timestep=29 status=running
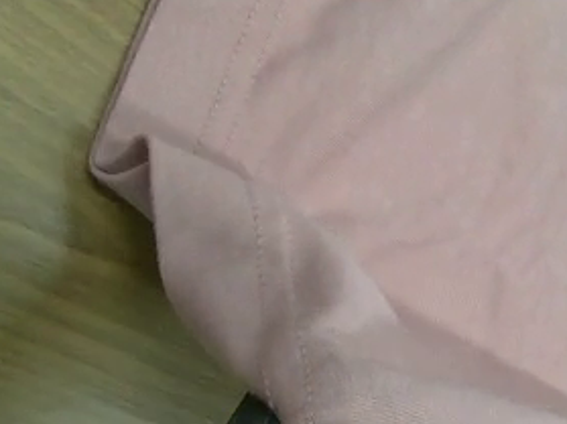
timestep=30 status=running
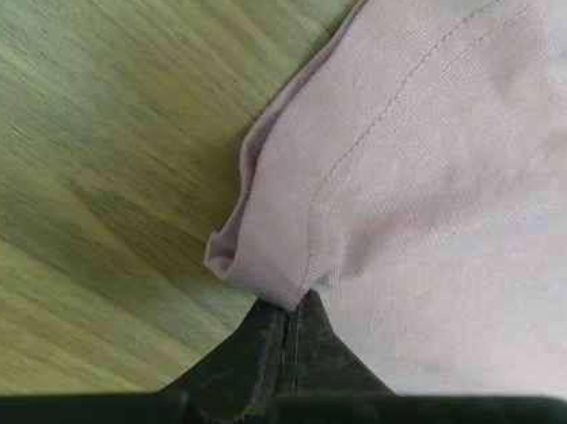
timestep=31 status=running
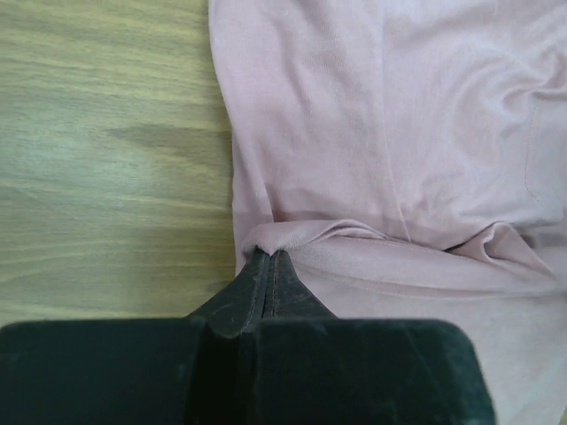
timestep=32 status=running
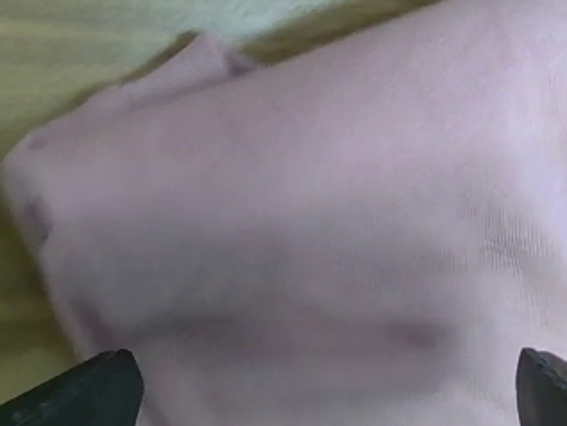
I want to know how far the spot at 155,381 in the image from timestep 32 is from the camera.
The depth is 15.7 centimetres.
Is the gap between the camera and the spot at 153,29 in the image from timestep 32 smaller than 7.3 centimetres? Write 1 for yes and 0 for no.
0
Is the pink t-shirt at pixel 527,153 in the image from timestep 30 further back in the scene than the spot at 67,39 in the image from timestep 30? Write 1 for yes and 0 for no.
1
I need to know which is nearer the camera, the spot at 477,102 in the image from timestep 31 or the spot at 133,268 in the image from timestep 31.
The spot at 133,268 in the image from timestep 31 is nearer the lens.
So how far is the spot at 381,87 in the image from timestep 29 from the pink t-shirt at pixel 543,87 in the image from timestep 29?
It comes to 6.5 centimetres.
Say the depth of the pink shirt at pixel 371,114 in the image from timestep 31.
Roughly 17.7 centimetres from the viewpoint.
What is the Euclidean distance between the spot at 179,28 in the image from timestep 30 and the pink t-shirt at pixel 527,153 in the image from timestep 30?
About 9.6 centimetres.
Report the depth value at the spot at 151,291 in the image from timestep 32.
Somewhere near 15.3 centimetres.
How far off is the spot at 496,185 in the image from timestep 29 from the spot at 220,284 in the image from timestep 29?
Just about 11.1 centimetres.
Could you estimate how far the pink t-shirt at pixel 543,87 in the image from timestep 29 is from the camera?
24.6 centimetres.
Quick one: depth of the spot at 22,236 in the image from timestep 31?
Close to 15.2 centimetres.
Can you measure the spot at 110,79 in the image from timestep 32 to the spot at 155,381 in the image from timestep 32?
Around 6.8 centimetres, point to point.
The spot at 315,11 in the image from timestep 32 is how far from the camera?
17.7 centimetres from the camera.
